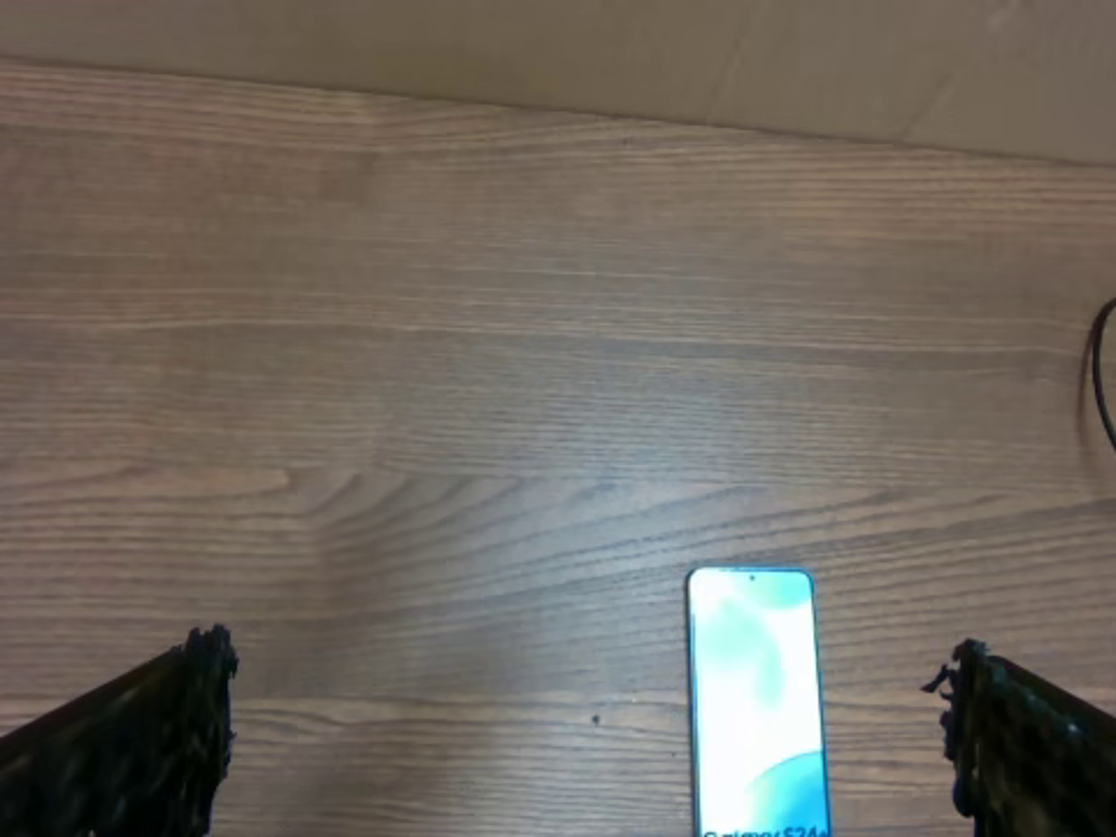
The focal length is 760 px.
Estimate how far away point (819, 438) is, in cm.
48.0
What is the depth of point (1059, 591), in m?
0.476
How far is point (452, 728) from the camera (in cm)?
40.5
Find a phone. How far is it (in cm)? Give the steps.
Position in the image: (752, 619)
Edges: (691, 704), (819, 700)
Apparent span = √((819 − 691)² + (704 − 700)²) = 128 px
Physical span ≈ 7.4 cm
Distance = focal length × physical span ÷ apparent span = 760 × 7.4 ÷ 128 = 43.9 cm
